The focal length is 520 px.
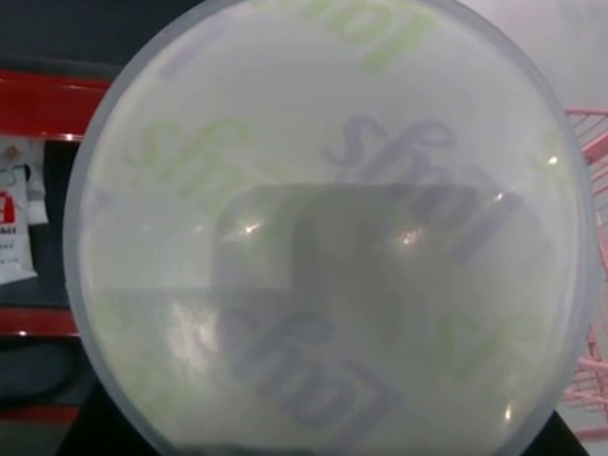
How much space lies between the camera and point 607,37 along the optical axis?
219.0cm

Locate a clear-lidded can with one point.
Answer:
[326,234]

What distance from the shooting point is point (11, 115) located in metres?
0.30

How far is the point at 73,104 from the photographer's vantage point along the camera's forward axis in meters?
0.30

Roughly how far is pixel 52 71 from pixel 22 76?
1.7 cm

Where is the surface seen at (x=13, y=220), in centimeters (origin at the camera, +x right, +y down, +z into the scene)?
(-37.9, -1.0, 63.5)

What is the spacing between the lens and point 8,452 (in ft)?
3.09

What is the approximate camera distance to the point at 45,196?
69.4 centimetres

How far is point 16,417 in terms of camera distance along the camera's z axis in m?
0.95

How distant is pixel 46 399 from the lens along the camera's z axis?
96.1cm

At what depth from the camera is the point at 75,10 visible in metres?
0.32

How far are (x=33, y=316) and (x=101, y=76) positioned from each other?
1.493 feet

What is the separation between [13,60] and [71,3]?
6.1 cm

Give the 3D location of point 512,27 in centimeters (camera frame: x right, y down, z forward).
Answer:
(78.4, -75.9, 207.3)
